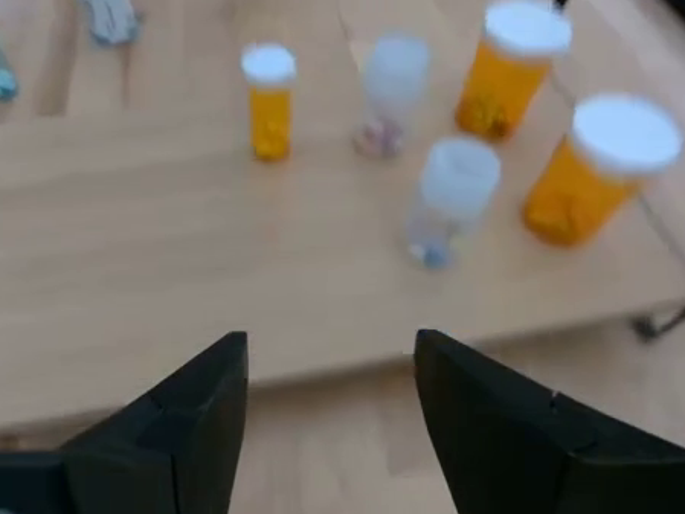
- After a top-bottom mirror of this image, would the translucent cap near (x=461, y=171) sit in the left or right half?
a: left
b: right
- b
- Does the translucent cap near (x=461, y=171) appear somewhere other than right of the photo's centre?
a: no
b: yes
- a
